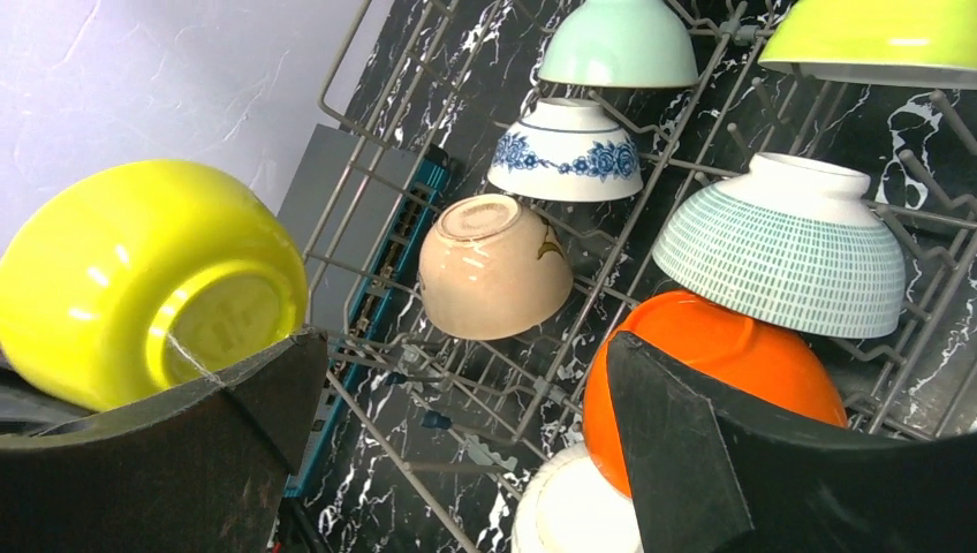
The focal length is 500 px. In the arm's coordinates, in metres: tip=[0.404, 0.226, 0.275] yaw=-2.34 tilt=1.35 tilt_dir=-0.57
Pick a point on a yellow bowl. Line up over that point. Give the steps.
Yellow bowl: at (153, 271)
Spot straight below the gripper: (728, 420)
Gap right in the image ≈ -0.087 m
Gap up in the image ≈ 0.028 m
Image right, in the arm's axes = (cos(yaw), sin(yaw)) = (cos(-2.34), sin(-2.34)) = (-0.696, -0.718)
Image up, in the arm's axes = (-sin(yaw), cos(yaw)) = (0.718, -0.696)
Move = gap right * image right + gap up * image up = -0.087 * (-0.696, -0.718) + 0.028 * (0.718, -0.696) = (0.081, 0.043) m
Goal = tip + move = (0.404, 0.226) + (0.081, 0.043) = (0.485, 0.269) m
Distance to move = sqrt(0.081^2 + 0.043^2) = 0.092 m
Lined up to begin with (within 0.02 m)? 0.092 >= 0.02, so no
